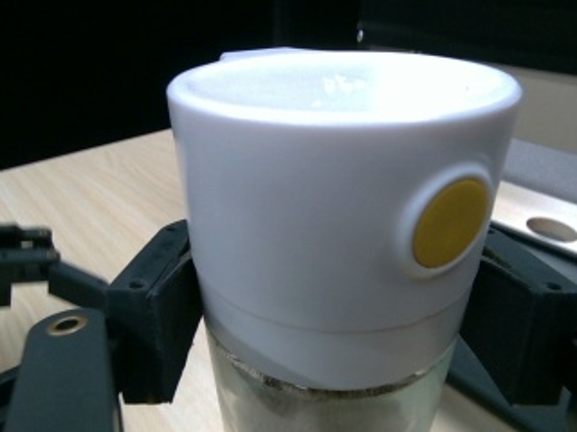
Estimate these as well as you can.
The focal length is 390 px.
Estimate depth: the surface at (433, 53). Reply in plain English.
Somewhere near 13.1 inches.
Depth of the surface at (172, 413) from the viewer? Reply in plain English.
Approximately 8.8 inches.
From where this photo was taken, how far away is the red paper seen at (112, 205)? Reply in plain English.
I can't tell, because I don't see any red paper.
Where in the image do you see a jar, and how far from the camera (in inches)?
(332, 207), 1.9 inches
